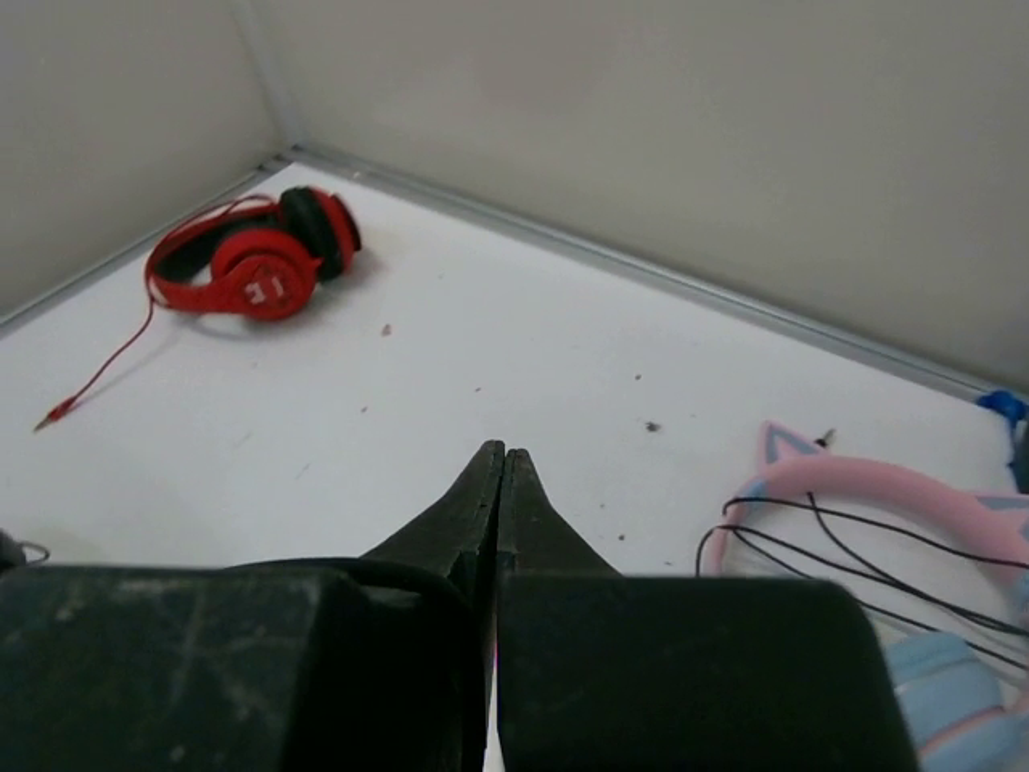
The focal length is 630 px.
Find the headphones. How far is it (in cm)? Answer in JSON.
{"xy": [962, 730], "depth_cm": 26.5}
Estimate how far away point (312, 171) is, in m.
0.785
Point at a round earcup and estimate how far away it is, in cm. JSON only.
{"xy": [266, 269], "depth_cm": 53.3}
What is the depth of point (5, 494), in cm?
47.6
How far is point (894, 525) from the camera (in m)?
0.405
